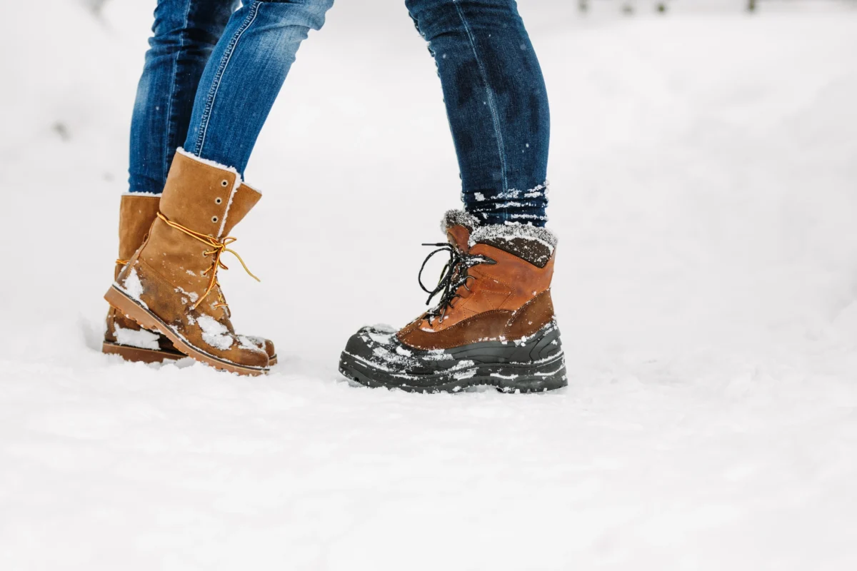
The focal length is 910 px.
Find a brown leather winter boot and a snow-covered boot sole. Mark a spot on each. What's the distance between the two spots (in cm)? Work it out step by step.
Brown leather winter boot: at (473, 318), depth ~ 125.3 cm
Snow-covered boot sole: at (455, 364), depth ~ 124.2 cm
Gap in the image plane ~ 6.6 cm
Depth gap = 125.3 - 124.2 = 1.1 cm
Total distance = sqrt(gap in the image plane**2 + depth gap**2) = sqrt(6.6**2 + 1.1**2) = 6.7 cm
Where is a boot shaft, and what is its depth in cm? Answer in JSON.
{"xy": [490, 286], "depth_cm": 124.2}
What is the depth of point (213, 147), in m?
1.222
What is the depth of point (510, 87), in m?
1.199
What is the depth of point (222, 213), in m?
1.247
